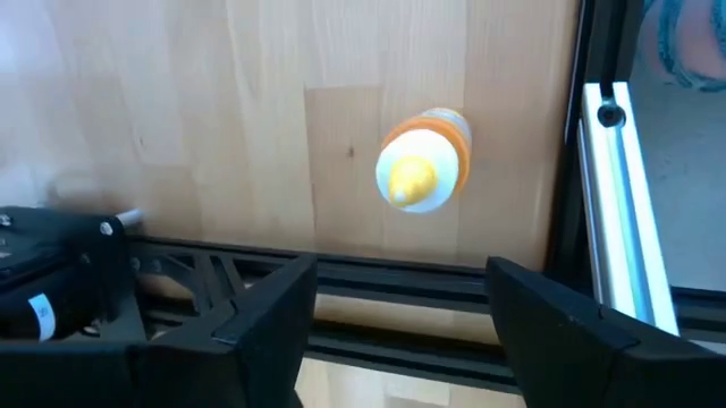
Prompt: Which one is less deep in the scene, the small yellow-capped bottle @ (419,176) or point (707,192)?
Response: The small yellow-capped bottle @ (419,176)

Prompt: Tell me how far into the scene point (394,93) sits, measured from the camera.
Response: 21.0 cm

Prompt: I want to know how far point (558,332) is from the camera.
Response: 7.1 cm

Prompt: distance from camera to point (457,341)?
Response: 24.4 cm

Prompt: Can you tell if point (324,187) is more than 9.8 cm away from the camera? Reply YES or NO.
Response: YES

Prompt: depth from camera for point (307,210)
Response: 24.8 cm

